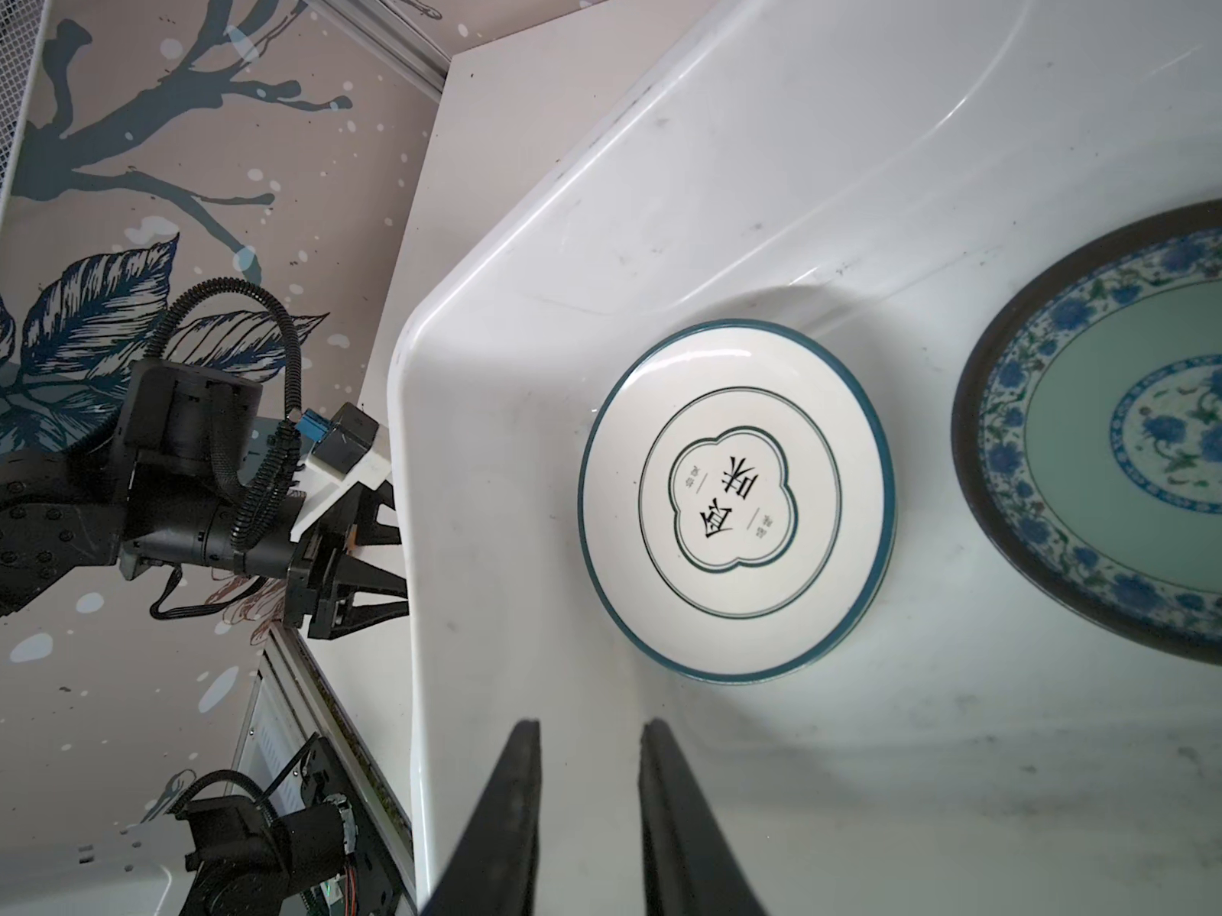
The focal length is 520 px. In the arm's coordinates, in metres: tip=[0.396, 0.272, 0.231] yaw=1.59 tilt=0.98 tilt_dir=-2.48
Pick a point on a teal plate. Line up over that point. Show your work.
Teal plate: pixel (1139, 409)
Where the gripper would land: (873, 652)
Error right in the picture ≈ 0.107 m
Error up in the picture ≈ 0.089 m
Picture right, in the arm's axes = (cos(yaw), sin(yaw)) = (cos(1.59), sin(1.59)) = (-0.019, 1.000)
Picture up, in the arm's axes = (-sin(yaw), cos(yaw)) = (-1.000, -0.019)
Move = error right × picture right + error up × picture up = 0.107 × (-0.019, 1.000) + 0.089 × (-1.000, -0.019) = (-0.091, 0.105) m
New position = tip + move = (0.396, 0.272) + (-0.091, 0.105) = (0.305, 0.377) m
Length of the move = √((-0.091)² + 0.105²) = 0.139 m
Lined up to begin with (within 0.02 m)? 0.139 ≥ 0.02, so no
